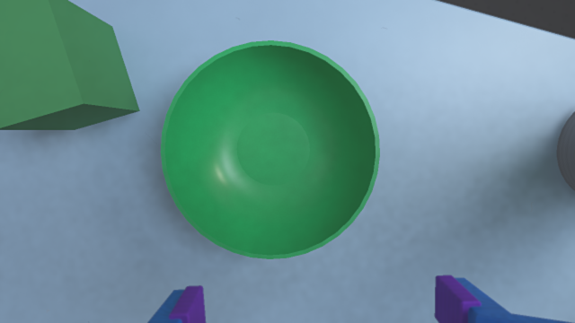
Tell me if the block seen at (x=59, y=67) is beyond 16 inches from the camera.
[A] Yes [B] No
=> [B]
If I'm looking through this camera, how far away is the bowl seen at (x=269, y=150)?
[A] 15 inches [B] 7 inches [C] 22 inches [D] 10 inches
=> [D]
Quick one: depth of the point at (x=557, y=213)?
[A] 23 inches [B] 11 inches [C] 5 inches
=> [B]
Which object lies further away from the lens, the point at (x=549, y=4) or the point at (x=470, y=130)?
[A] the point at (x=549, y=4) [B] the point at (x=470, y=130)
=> [A]
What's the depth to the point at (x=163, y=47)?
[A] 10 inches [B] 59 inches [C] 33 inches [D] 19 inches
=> [A]
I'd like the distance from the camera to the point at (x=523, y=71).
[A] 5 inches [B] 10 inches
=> [B]
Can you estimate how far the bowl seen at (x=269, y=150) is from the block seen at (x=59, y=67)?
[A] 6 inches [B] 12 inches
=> [A]
